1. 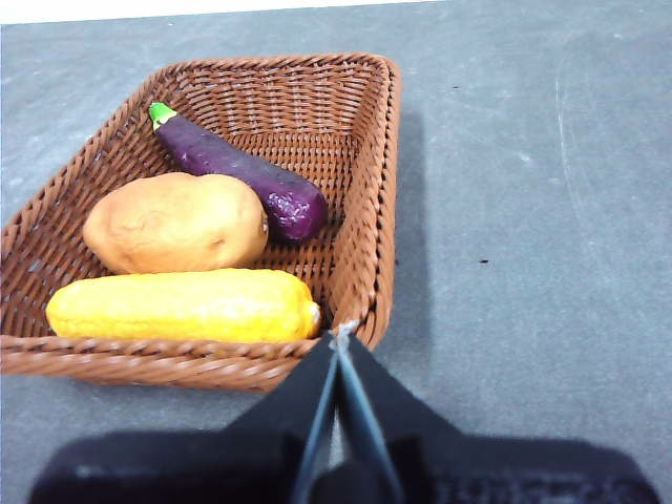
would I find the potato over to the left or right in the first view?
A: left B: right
A: left
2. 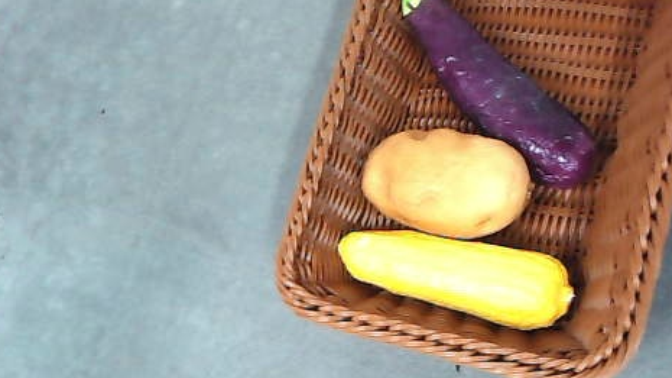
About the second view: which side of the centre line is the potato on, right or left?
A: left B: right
B: right
